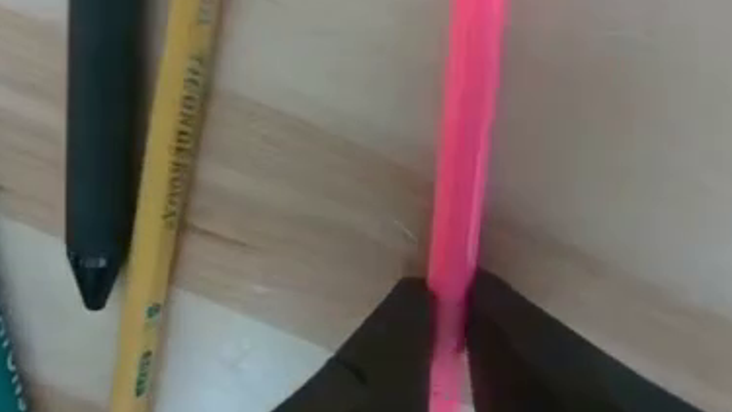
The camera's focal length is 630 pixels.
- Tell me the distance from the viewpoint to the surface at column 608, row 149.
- 3.5 in
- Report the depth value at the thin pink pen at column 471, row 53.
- 3.3 in
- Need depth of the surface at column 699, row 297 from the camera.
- 3.8 in
